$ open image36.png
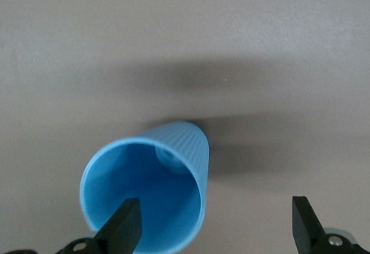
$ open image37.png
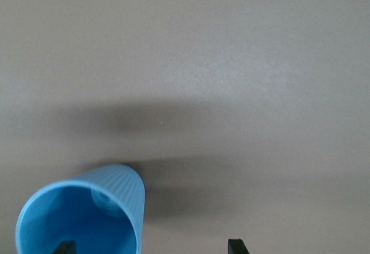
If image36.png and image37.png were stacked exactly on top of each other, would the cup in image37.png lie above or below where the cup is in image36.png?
below
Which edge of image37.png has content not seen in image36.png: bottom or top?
top
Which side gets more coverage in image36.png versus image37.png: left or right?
left
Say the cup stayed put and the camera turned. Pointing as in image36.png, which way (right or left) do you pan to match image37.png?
right
